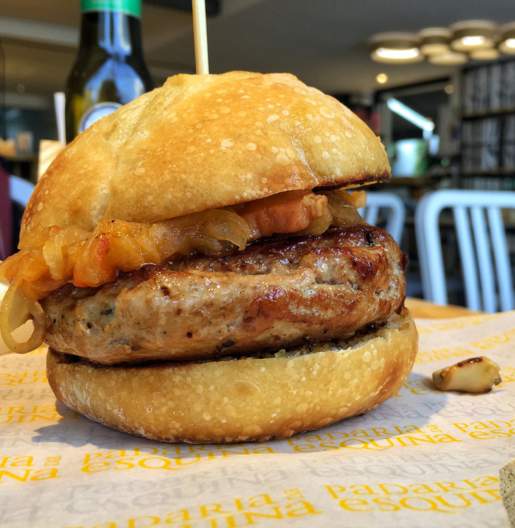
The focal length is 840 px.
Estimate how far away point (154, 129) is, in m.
0.24
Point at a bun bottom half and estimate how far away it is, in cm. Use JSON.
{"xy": [241, 389], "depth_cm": 22.9}
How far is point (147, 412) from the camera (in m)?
0.23
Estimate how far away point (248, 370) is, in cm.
23.0
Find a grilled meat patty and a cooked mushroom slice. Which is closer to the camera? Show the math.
Grilled meat patty: at (234, 300), depth ≈ 22.5 cm
Cooked mushroom slice: at (468, 376), depth ≈ 27.2 cm
Depths: 22.5 < 27.2
Closer: grilled meat patty
